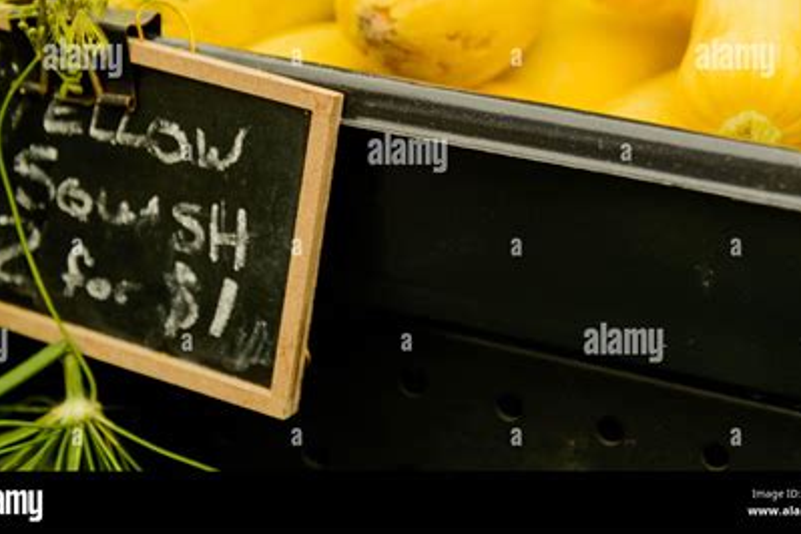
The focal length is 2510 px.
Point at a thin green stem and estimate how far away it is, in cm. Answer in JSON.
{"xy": [157, 448], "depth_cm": 77.4}
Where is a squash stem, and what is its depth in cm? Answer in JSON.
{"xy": [751, 129], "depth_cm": 77.0}
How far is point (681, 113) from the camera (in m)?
0.792
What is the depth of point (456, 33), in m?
0.817
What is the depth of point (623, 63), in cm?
85.3
